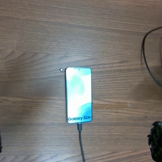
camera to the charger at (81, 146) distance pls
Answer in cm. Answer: Maybe 43.0 cm.
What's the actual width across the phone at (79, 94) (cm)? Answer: Around 7.3 cm, I'd say.
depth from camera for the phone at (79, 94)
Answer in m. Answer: That's 0.416 m.
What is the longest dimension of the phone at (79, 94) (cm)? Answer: Best guess, 15.6 cm.
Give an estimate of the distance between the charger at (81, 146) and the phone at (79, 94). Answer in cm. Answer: Roughly 15.5 cm.
